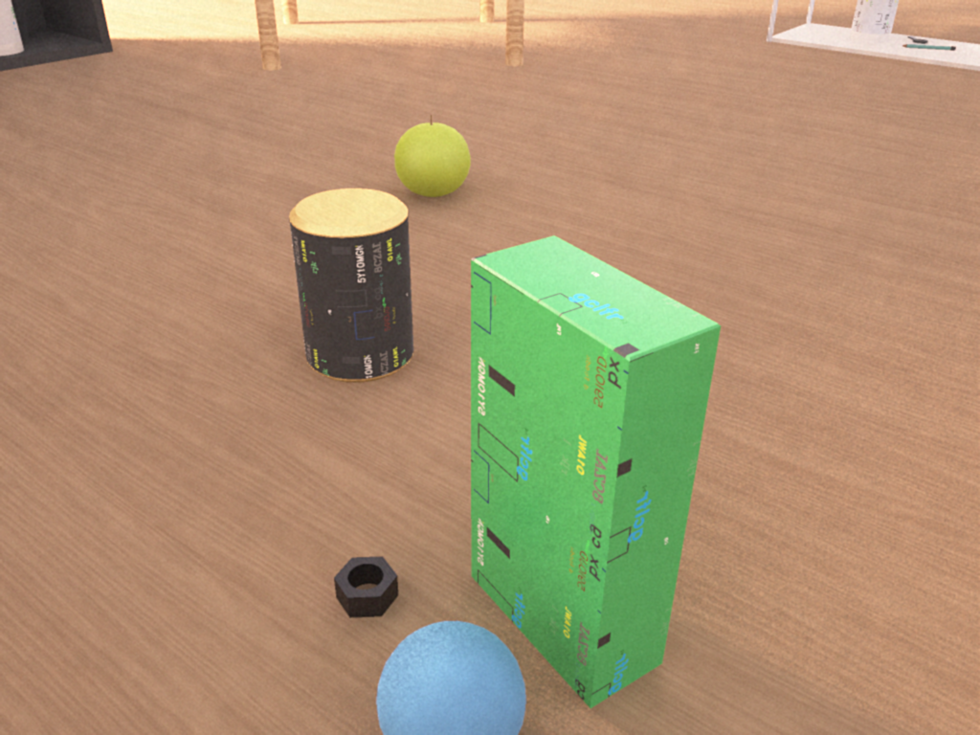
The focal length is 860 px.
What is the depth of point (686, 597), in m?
0.409
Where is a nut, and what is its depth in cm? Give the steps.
Location: (370, 597)
Endpoints: (335, 588), (397, 585)
Size in the image = √((397 − 335)² + (588 − 585)²) = 62 px
Physical size ≈ 2.8 cm
Depth = focal length × physical size / size in the image = 860 × 2.8 / 62 = 38.8 cm
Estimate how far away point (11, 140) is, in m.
1.006
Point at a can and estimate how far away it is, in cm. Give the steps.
Location: (353, 283)
Endpoints: (345, 188), (367, 381)
Size in the image = √((367 − 345)² + (381 − 188)²) = 194 px
Physical size ≈ 12.6 cm
Depth = focal length × physical size / size in the image = 860 × 12.6 / 194 = 55.9 cm
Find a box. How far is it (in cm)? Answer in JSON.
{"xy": [583, 455], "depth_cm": 30.4}
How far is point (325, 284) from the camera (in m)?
0.527
